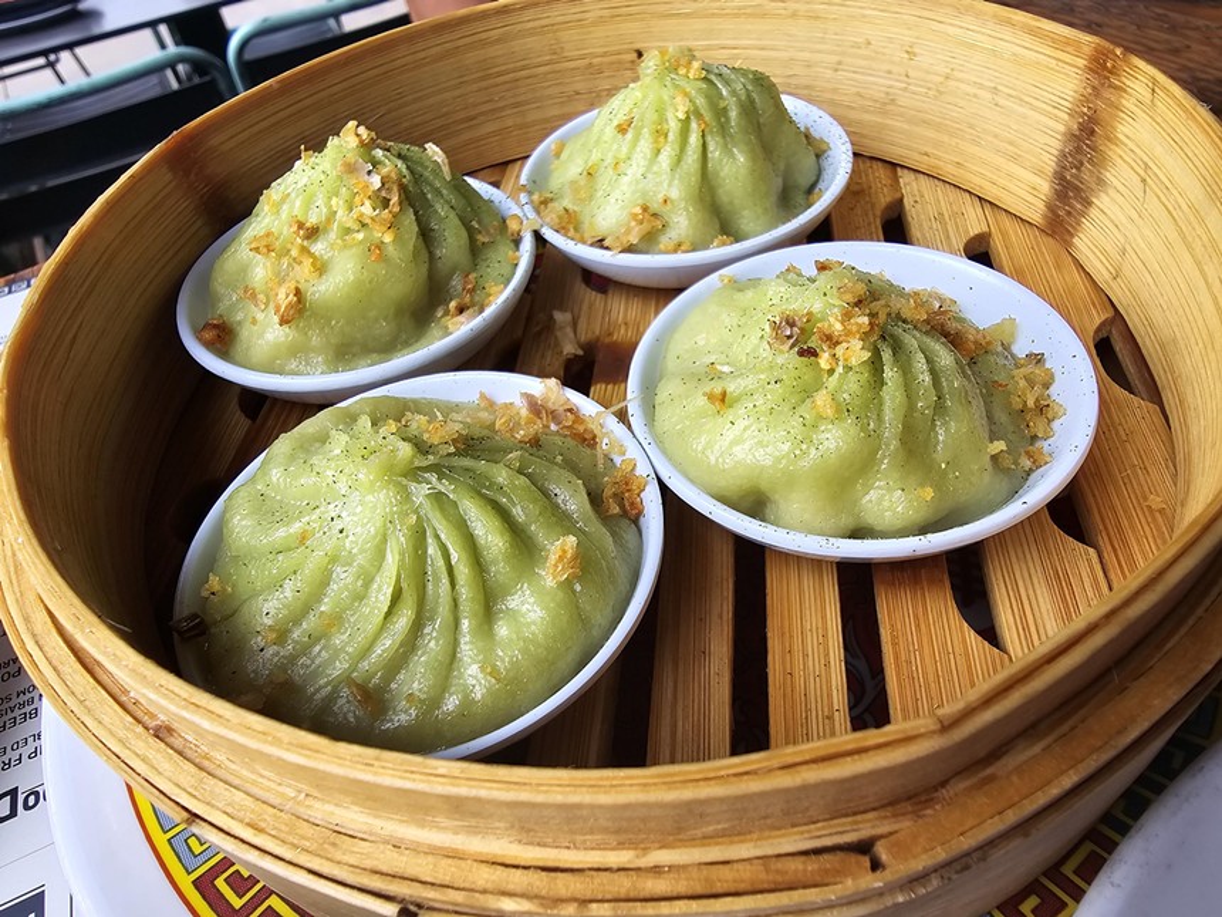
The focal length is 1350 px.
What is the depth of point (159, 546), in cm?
20.8
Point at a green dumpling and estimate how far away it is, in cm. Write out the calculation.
Pixel: (419, 569)
Edges: (206, 641), (641, 488)
Apparent size = √((641 − 206)² + (641 − 488)²) = 461 px
Real size ≈ 6.3 cm
Depth = focal length × real size / apparent size = 1350 × 6.3 / 461 = 18.4 cm
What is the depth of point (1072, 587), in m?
0.186
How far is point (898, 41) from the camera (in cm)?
24.2
